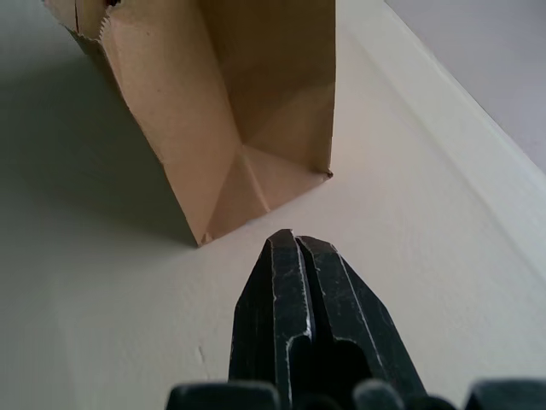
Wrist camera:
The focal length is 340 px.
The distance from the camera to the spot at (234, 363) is 6 cm.
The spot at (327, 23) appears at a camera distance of 14 cm.
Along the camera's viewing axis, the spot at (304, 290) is 7 cm out.
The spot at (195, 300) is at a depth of 19 cm.
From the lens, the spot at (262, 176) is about 21 cm away.
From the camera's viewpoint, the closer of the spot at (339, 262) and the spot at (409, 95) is the spot at (339, 262).
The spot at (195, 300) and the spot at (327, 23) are 16 cm apart.
